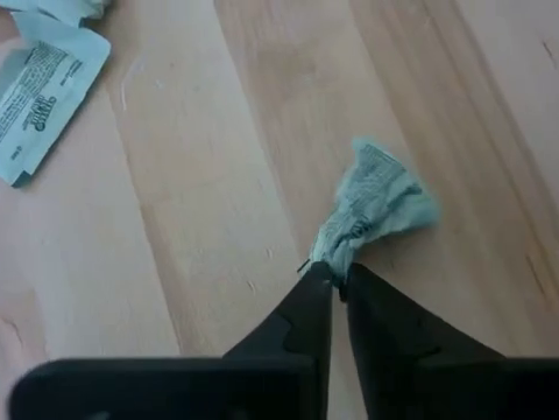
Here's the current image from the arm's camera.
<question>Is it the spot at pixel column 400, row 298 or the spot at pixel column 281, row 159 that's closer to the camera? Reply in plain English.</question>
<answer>The spot at pixel column 400, row 298, it seems.</answer>
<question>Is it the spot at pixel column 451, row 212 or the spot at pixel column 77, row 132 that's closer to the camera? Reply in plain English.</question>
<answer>The spot at pixel column 451, row 212, it seems.</answer>
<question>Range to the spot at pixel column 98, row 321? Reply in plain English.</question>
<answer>It's 12.7 centimeters away.</answer>
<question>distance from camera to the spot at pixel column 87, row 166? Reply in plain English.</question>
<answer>13.5 centimeters, roughly.</answer>
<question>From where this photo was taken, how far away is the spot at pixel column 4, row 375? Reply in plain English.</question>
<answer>Its depth is about 13.0 centimeters.</answer>
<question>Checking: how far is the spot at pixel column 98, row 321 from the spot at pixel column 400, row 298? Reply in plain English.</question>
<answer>Just about 9.9 centimeters.</answer>
